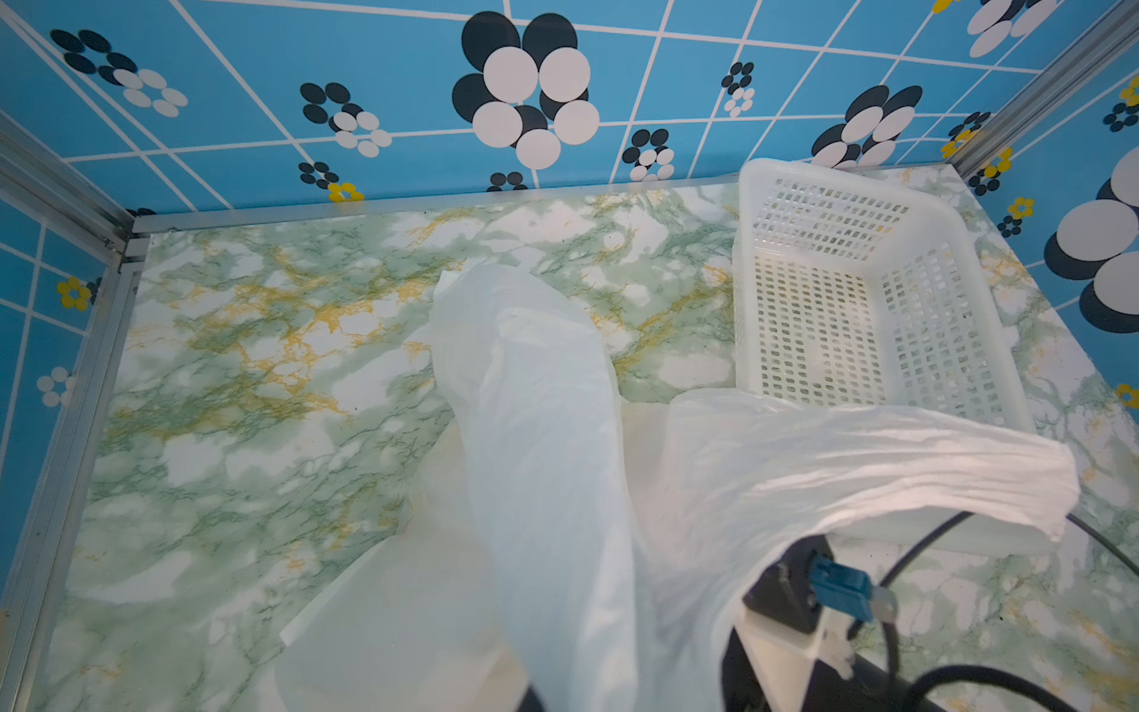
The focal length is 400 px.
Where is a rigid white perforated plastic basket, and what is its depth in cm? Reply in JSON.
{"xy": [868, 320], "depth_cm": 49.8}
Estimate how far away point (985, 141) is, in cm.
63.3
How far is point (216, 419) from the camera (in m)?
0.358
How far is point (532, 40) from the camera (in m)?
0.385
